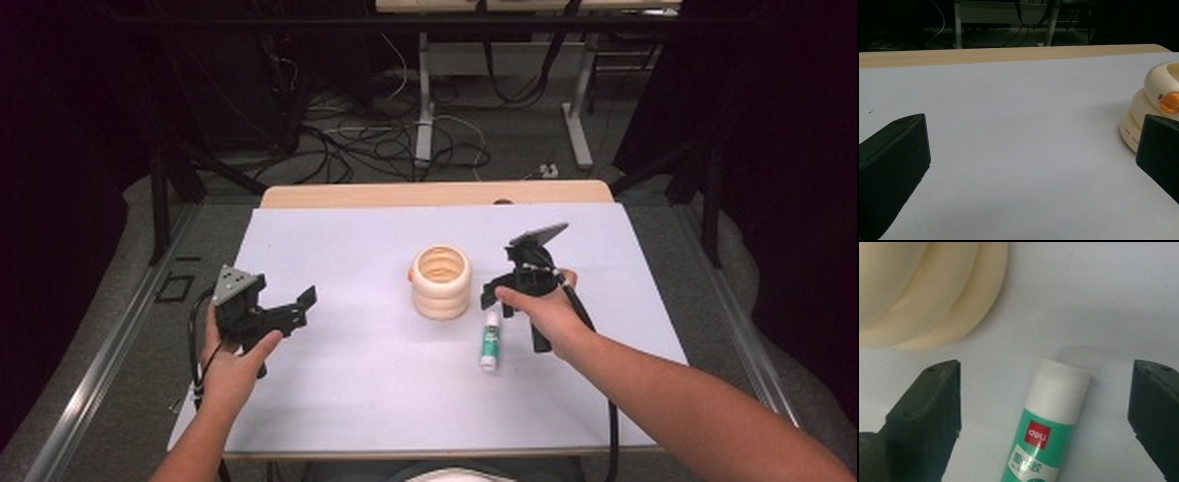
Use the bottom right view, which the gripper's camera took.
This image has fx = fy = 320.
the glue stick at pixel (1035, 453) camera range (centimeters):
14.4
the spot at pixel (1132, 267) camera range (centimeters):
15.5
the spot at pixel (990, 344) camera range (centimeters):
18.0
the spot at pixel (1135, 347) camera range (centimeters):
15.5
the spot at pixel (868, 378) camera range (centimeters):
21.0
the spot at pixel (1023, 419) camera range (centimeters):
14.8
